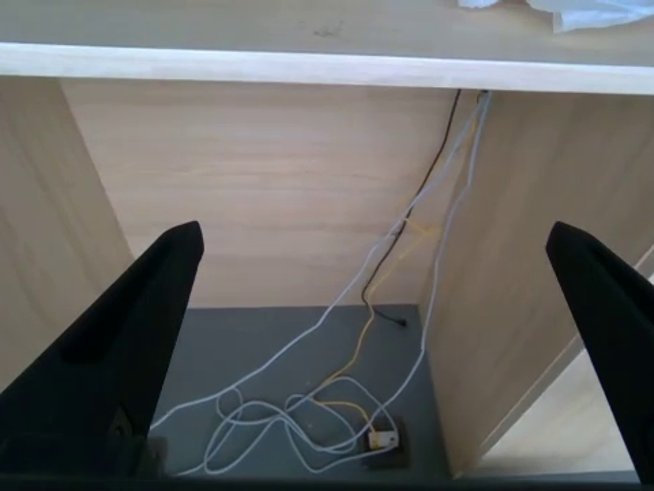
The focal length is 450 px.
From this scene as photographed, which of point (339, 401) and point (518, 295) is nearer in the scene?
point (518, 295)

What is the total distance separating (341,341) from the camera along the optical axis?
1.226m

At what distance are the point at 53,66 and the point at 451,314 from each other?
2.999 ft

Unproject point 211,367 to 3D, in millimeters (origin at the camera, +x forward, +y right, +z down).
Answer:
(1179, -291, 315)

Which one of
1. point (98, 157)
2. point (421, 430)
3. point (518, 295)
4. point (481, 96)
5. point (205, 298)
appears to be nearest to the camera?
point (518, 295)

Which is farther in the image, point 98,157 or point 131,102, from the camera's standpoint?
point 98,157

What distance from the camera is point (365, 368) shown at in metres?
1.180

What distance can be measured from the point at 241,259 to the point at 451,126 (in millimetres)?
590

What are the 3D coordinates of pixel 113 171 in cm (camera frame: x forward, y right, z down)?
(94.5, -42.6, -14.7)

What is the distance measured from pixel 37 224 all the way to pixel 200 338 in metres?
0.576

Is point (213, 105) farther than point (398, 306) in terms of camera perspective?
No

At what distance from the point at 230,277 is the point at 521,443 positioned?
0.762m

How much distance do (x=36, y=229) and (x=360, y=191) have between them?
597 mm

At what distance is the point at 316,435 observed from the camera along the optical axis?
1.076 metres

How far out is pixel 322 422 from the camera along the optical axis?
3.591ft

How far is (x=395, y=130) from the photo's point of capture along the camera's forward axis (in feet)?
2.928

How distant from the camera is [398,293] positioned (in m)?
1.271

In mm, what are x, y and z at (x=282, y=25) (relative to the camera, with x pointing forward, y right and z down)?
(290, -27, -136)

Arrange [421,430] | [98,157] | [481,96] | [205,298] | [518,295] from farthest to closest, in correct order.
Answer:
[205,298] → [421,430] → [98,157] → [481,96] → [518,295]

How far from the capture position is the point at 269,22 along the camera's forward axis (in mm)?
293

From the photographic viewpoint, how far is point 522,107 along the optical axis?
27.71 inches

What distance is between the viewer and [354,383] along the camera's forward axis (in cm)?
115.1

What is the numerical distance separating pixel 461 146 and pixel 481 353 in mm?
403
